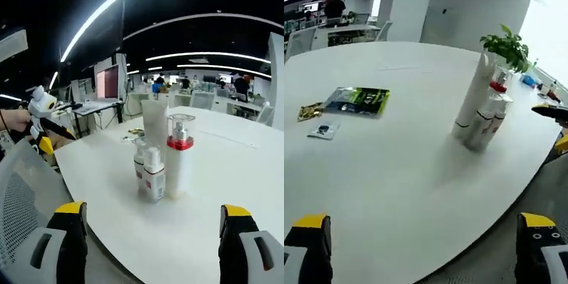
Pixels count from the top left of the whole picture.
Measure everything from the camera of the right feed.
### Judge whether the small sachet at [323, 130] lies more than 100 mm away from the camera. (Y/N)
Y

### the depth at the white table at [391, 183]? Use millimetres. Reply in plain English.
The white table at [391, 183] is at a depth of 229 mm.

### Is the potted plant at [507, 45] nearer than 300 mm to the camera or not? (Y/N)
N

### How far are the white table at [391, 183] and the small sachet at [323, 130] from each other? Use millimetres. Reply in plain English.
The actual distance between the white table at [391, 183] and the small sachet at [323, 130] is close to 182 mm.

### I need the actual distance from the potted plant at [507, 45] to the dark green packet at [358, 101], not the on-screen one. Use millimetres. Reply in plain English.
The direct distance between the potted plant at [507, 45] and the dark green packet at [358, 101] works out to 991 mm.

